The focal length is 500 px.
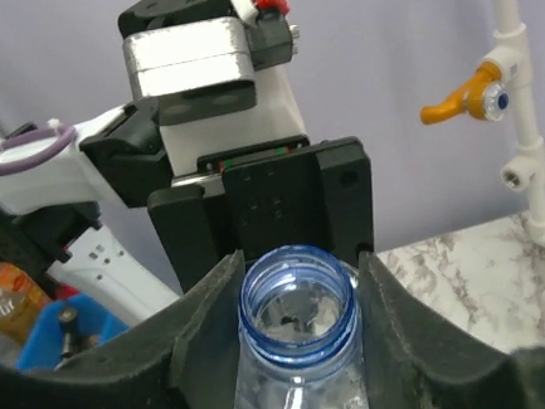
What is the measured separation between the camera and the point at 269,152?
0.693 ft

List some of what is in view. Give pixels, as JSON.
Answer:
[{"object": "blue ring", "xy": [296, 303]}]

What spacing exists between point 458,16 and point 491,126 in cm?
17.4

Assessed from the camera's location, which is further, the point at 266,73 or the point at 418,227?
the point at 418,227

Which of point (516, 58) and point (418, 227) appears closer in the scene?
point (516, 58)

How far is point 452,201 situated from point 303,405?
2.277 feet

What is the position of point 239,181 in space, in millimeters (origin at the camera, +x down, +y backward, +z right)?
(-9, -207, -13)

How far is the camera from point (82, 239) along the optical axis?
523 mm

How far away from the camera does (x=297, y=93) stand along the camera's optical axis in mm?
688

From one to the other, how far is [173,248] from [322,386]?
0.086 m

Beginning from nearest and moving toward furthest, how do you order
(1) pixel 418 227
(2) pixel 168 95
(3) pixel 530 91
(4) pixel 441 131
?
(2) pixel 168 95, (3) pixel 530 91, (4) pixel 441 131, (1) pixel 418 227

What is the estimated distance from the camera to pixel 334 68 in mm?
665

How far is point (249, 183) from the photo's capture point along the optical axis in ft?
0.683

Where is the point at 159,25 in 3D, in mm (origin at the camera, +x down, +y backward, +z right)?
(-82, -231, -51)

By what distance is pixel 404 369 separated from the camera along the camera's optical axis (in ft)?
0.211

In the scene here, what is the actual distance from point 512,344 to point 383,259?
25.4 centimetres

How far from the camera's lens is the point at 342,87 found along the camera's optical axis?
0.680 metres

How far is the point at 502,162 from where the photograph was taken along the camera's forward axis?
73.3 centimetres
